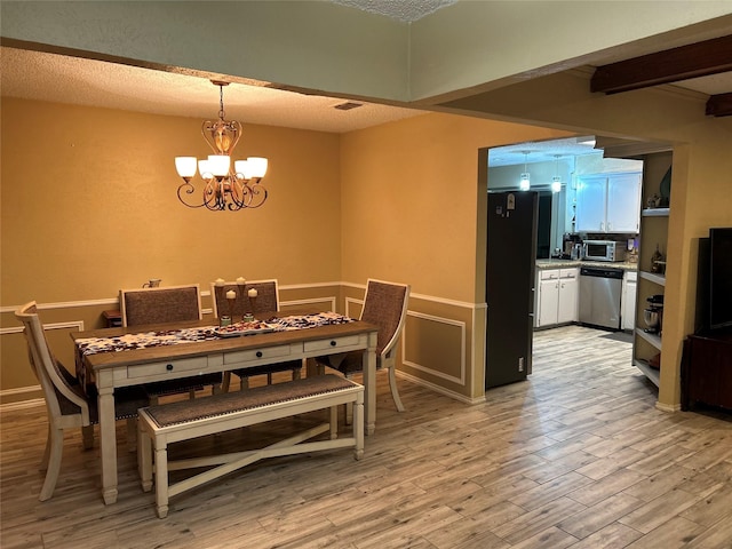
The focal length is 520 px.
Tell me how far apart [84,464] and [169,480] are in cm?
65

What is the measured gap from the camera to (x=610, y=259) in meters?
7.34

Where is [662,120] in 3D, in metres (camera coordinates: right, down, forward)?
(2.16, -1.12, 3.80)

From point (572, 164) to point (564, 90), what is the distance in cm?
510

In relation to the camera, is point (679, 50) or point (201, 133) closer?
point (679, 50)

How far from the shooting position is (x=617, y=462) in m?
3.32

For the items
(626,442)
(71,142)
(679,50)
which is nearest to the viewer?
(679,50)

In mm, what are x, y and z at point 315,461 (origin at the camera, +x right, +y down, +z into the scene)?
(-325, 1195, 3344)

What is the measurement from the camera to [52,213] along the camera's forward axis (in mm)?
4277

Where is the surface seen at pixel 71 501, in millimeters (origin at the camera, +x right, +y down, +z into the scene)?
(-1610, 1241, 2861)

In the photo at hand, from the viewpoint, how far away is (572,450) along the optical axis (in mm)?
3512

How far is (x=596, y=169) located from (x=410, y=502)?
20.2 ft

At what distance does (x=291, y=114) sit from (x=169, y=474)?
3.12 m

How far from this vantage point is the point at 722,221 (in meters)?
4.36

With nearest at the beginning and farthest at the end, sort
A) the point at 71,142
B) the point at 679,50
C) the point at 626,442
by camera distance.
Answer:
the point at 679,50 → the point at 626,442 → the point at 71,142

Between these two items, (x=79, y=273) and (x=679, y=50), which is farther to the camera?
(x=79, y=273)

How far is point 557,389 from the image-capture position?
4773 mm

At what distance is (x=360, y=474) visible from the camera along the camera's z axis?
317cm

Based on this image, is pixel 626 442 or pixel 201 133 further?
pixel 201 133

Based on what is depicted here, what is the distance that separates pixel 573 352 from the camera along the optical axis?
607 cm

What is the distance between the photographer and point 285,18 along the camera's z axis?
83.5 inches

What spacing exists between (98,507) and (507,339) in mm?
3445

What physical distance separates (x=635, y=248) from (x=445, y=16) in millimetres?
6152
